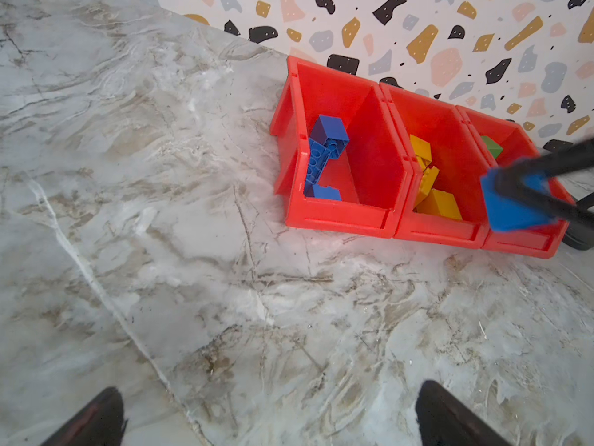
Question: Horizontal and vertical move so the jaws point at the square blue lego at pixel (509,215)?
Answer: Right by 17.8 cm, up by 0.3 cm

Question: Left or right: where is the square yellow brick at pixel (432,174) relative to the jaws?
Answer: Right

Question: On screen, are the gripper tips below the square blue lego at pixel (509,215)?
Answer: Yes

